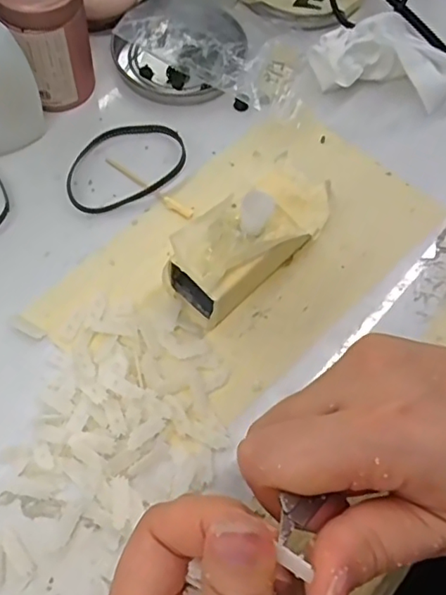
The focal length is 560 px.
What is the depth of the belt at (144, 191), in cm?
30.5
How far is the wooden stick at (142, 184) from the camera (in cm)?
30.0
